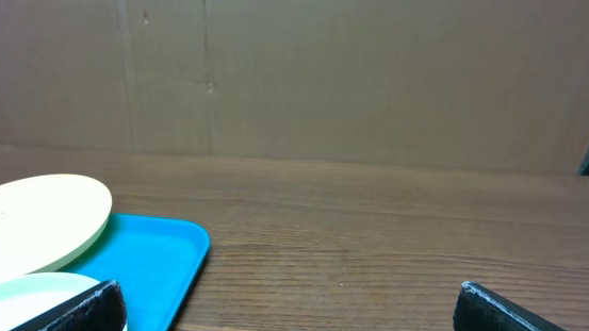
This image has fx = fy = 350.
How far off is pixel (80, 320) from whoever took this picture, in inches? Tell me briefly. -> From where the picture was taken, pixel (80, 320) is about 2.9 inches away.
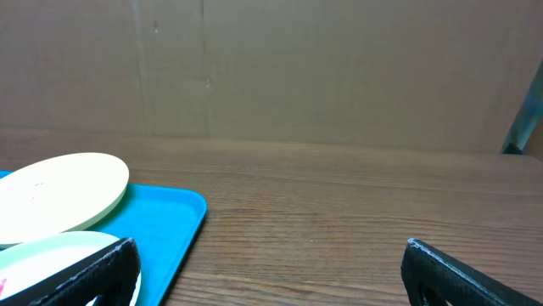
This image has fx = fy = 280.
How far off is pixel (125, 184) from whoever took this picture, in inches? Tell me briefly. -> From where the picture was taken, pixel (125, 184) is about 15.0 inches away.
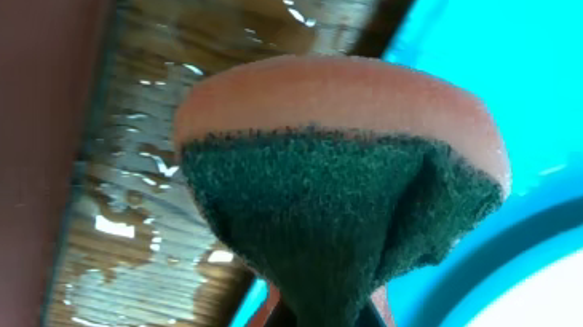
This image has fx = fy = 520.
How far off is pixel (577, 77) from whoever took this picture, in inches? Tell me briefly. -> From where the picture was taken, pixel (577, 77) is about 6.5 inches away.
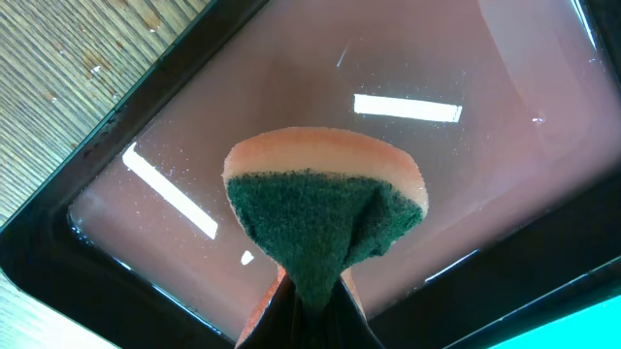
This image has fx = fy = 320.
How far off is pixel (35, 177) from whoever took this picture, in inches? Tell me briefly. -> From where the picture was taken, pixel (35, 177) is about 6.5 inches away.
